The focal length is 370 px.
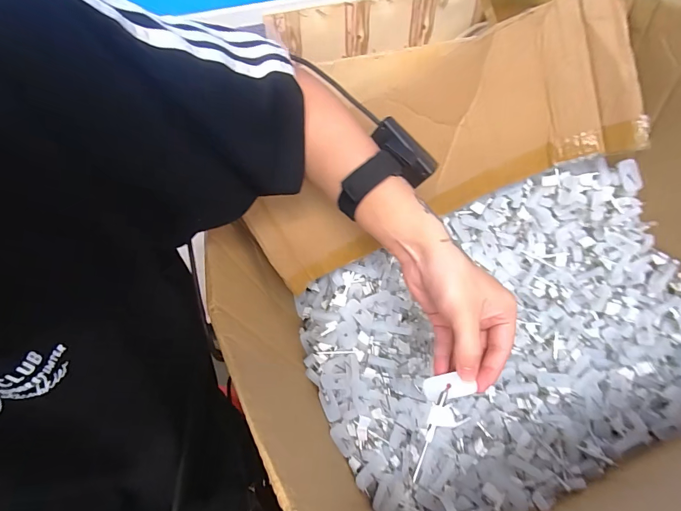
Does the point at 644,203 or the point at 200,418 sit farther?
the point at 644,203

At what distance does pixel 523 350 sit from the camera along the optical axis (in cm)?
56.0

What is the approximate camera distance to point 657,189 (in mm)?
481

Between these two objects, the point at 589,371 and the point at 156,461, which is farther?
the point at 589,371

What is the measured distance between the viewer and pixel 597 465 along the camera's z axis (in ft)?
1.488

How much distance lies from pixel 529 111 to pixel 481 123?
60 mm

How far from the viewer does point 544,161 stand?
18.95 inches

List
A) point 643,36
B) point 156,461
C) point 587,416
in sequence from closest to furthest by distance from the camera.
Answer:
point 156,461 < point 643,36 < point 587,416

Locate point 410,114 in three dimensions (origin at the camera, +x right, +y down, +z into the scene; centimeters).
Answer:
(8.2, -16.6, 43.0)

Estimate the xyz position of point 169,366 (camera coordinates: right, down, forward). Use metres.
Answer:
(-0.170, 0.110, 0.364)

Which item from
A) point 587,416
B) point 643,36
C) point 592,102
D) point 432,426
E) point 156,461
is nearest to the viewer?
point 432,426

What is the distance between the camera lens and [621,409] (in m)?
0.469

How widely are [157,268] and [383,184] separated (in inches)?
8.95

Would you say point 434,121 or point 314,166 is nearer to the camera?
point 314,166

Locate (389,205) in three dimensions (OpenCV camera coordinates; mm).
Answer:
(43, -44, 321)

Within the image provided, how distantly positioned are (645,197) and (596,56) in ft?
0.680

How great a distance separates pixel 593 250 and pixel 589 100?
217 mm

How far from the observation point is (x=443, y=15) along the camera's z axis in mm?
606

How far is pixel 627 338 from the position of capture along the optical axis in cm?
50.1

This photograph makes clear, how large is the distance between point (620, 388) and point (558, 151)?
32.4 cm

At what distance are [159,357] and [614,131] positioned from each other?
0.562 meters

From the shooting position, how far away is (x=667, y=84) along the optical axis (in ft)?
1.338

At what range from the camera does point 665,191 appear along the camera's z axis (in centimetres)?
47.5
